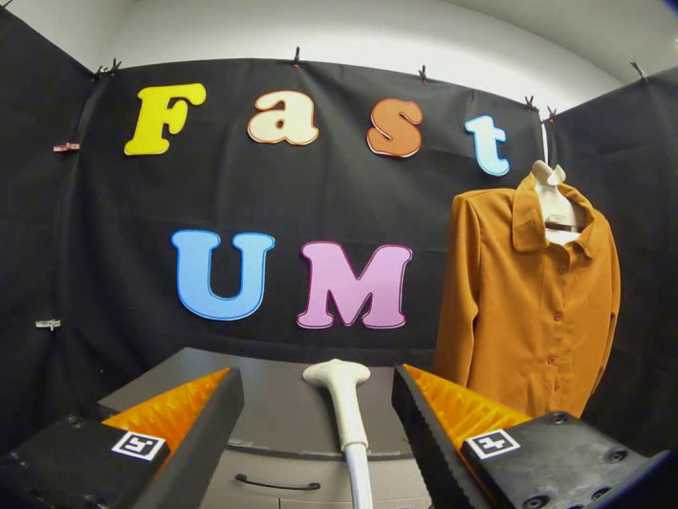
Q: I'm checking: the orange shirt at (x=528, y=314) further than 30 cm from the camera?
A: yes
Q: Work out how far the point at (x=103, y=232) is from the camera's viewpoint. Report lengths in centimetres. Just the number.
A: 84.3
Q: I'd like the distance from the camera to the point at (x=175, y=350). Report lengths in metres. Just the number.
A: 0.888
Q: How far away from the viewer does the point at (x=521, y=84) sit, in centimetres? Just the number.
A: 119.6
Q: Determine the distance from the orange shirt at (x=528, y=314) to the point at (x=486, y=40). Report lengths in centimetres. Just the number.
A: 173.7
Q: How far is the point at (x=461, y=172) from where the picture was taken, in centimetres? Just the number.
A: 103.7
